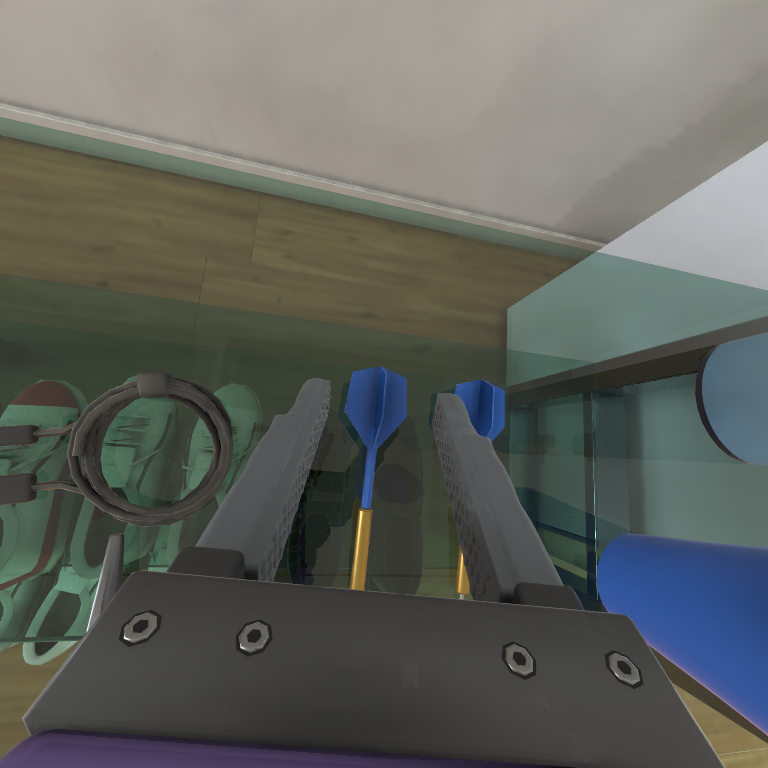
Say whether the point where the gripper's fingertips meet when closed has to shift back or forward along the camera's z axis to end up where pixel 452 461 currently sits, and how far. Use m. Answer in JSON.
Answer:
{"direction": "back", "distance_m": 0.044}

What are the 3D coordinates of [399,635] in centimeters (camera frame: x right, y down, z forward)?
(0.2, 3.6, 5.2)

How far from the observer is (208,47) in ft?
1.989

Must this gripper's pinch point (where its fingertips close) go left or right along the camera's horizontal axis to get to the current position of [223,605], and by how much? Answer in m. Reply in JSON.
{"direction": "left", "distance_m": 0.023}

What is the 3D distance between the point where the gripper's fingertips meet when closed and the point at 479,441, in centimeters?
5.5

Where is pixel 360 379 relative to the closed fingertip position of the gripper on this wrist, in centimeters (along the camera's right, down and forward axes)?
(-1.2, -1.1, 2.6)

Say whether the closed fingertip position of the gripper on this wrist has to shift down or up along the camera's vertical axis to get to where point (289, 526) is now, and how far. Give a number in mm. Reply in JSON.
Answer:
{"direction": "down", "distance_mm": 30}

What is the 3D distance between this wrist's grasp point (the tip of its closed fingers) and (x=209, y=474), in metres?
0.094

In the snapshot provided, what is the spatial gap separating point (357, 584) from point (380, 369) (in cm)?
11.2

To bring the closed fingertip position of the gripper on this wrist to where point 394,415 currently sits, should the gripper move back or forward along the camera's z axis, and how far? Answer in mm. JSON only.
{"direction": "forward", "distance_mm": 29}

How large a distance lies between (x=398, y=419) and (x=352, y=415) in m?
0.025

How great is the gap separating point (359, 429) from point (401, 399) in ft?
0.092

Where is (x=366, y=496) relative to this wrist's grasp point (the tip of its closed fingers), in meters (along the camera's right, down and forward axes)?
(-0.008, 0.050, 0.023)

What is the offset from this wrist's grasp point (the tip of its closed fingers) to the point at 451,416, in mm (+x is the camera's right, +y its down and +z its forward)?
(27, 4, -24)

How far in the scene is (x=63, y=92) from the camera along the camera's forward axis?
27.89 inches

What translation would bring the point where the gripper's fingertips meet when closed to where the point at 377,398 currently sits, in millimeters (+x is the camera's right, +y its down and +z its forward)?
(-3, -1, 26)

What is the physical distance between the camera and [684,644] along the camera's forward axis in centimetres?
16.9

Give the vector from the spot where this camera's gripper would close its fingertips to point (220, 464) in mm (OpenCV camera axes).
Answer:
(-80, 31, 10)

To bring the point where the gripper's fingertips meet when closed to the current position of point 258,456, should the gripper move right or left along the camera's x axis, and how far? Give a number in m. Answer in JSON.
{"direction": "left", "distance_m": 0.035}

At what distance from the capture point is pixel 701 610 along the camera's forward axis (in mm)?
163
